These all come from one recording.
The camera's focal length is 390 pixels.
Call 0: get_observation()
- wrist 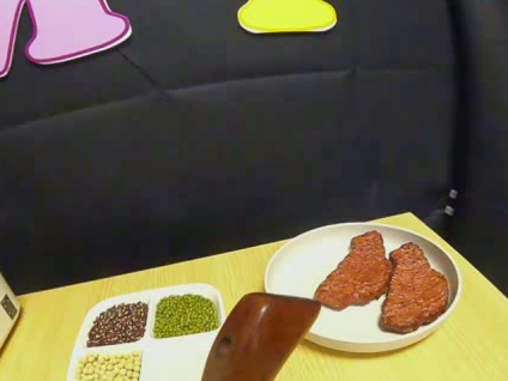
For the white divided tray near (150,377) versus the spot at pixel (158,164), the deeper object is the spot at pixel (158,164).
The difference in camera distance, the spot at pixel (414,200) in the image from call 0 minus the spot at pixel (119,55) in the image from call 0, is 250 mm.
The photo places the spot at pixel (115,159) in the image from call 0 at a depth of 533 mm.
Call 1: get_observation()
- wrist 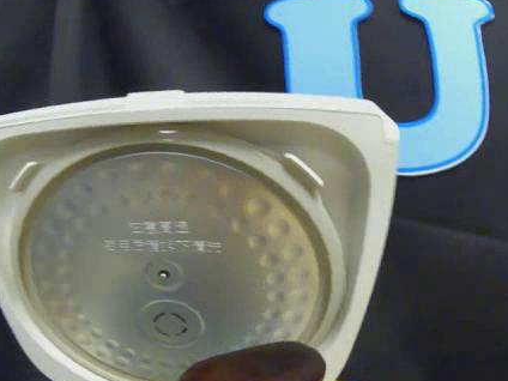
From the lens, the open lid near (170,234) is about 199 mm away.
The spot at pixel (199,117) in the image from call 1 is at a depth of 169 mm.
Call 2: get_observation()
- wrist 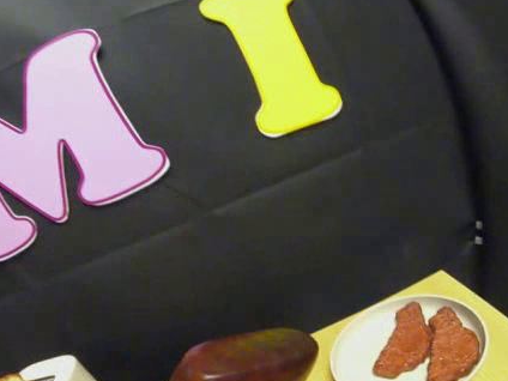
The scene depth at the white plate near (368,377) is 419 mm.
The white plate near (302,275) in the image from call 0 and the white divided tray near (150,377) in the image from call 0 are 209 mm apart.
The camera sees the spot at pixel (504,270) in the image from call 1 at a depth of 436 mm.
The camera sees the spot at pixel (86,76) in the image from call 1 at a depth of 705 mm.
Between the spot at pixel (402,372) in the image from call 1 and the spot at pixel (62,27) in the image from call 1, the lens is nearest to the spot at pixel (402,372) in the image from call 1.
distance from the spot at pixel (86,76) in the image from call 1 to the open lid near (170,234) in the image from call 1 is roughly 656 mm
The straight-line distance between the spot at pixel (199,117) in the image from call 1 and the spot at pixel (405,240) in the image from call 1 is 433 mm.
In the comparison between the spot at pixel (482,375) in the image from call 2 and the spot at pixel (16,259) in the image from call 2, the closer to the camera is the spot at pixel (482,375) in the image from call 2.
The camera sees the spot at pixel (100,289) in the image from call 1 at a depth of 213 mm.
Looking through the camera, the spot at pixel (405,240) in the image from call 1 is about 512 mm away.
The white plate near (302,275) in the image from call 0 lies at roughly 418 mm from the camera.
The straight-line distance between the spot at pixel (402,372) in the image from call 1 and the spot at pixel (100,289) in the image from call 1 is 514 mm.
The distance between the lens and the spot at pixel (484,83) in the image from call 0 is 617 mm.
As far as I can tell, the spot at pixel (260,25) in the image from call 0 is 530 mm from the camera.
